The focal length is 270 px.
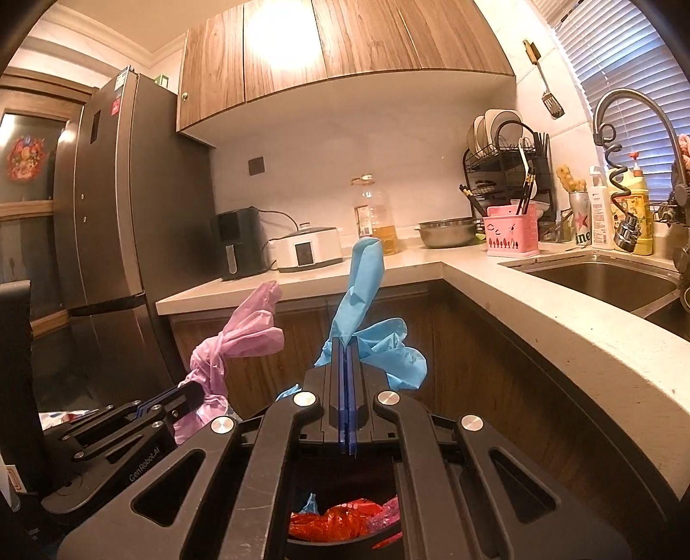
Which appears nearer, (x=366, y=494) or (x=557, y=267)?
(x=366, y=494)

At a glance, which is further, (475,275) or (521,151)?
(521,151)

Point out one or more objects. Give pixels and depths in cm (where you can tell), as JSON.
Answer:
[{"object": "pink glove", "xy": [242, 332], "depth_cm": 18.0}, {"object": "L-shaped counter", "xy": [539, 310], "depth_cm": 23.2}, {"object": "bin", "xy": [345, 547]}, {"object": "blue glove", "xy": [367, 297], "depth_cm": 12.8}, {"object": "dark fridge", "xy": [108, 224]}]

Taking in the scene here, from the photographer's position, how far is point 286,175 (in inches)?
48.77

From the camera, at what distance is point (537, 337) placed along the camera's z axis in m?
0.235

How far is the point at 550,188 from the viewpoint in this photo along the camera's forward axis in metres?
0.760

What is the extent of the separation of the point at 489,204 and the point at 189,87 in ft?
5.040

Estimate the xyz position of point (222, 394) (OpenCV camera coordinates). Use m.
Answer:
(-0.090, 0.083, 0.171)

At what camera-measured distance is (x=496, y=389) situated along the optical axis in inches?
16.28

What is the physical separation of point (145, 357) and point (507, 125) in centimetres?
159.4

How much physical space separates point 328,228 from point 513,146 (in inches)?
32.16

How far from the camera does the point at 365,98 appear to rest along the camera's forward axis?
3.319ft

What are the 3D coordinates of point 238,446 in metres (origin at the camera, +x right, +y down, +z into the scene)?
(-0.031, 0.049, 0.064)

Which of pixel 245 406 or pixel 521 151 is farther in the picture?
pixel 245 406

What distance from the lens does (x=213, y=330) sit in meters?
0.816

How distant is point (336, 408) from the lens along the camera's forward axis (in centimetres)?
7.9

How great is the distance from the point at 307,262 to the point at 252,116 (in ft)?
2.441

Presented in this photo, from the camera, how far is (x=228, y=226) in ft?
3.515
